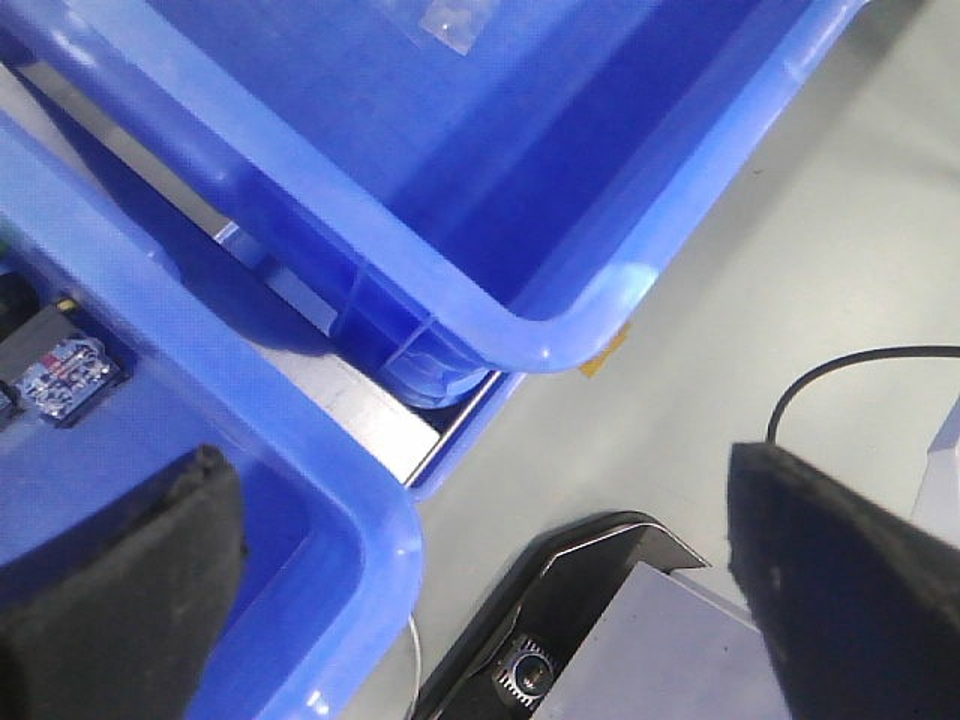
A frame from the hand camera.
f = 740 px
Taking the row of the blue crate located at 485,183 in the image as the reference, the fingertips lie below it.
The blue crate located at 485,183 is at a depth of 15 inches.
